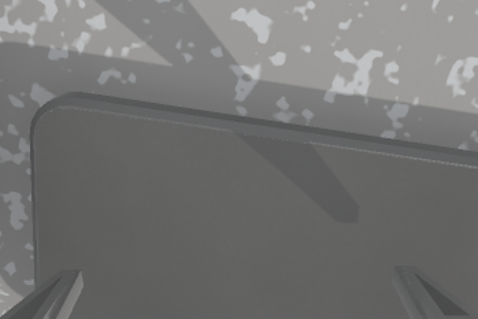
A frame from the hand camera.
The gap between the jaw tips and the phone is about 1.9 cm.
